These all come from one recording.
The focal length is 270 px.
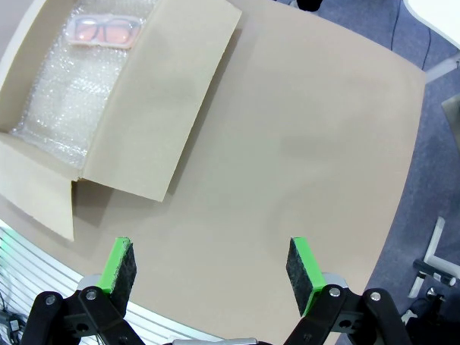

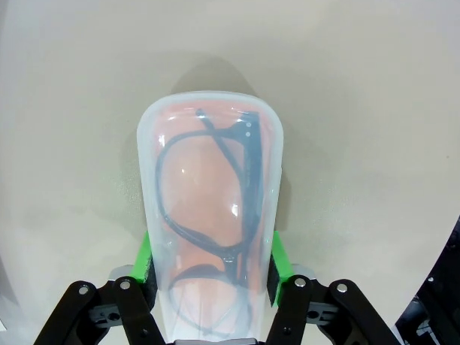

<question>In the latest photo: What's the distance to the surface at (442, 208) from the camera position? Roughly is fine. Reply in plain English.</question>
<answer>The surface at (442, 208) sits about 0.15 m away.</answer>
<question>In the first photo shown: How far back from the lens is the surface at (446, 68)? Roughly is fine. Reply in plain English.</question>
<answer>The camera is 0.64 m from the surface at (446, 68).</answer>
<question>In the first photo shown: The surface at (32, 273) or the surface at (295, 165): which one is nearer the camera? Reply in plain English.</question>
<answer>The surface at (295, 165) is in front.</answer>
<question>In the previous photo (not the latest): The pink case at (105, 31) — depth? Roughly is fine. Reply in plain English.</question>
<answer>About 0.41 m from the camera.</answer>
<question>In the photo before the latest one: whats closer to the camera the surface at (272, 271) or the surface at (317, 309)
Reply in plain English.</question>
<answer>The surface at (317, 309) is nearer the lens.</answer>
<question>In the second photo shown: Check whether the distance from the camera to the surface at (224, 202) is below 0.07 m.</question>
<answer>No</answer>
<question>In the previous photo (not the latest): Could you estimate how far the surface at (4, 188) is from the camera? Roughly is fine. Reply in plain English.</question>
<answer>Looks like 0.38 m.</answer>
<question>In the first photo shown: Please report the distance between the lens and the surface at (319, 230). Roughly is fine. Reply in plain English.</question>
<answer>Maybe 0.42 m.</answer>
